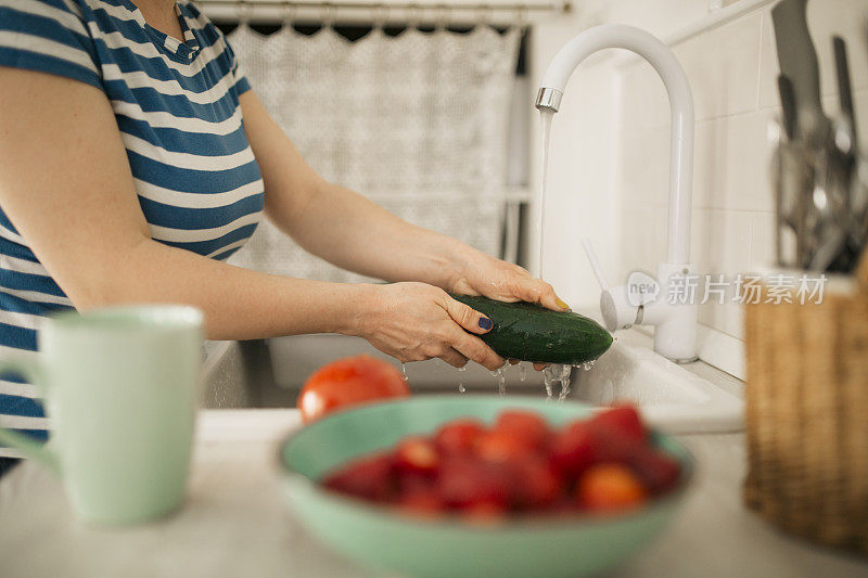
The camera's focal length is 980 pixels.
Of the pair the faucet near [676, 261] and pixel [101, 379], the one farther out is the faucet near [676, 261].
Of the pair the red tomato near [349, 386] and the cucumber near [539, 332], the one farther out is the cucumber.
Of the pair pixel [849, 399] and pixel [158, 279], the one farther out is pixel [158, 279].
The faucet near [676, 261] and the red tomato near [349, 386] sit about forty-four centimetres from each other.
Looking through the camera, pixel [13, 179] is about seventy-six centimetres away.
The distance of the cucumber near [539, 332] from pixel [849, 399] is about forty-one centimetres.
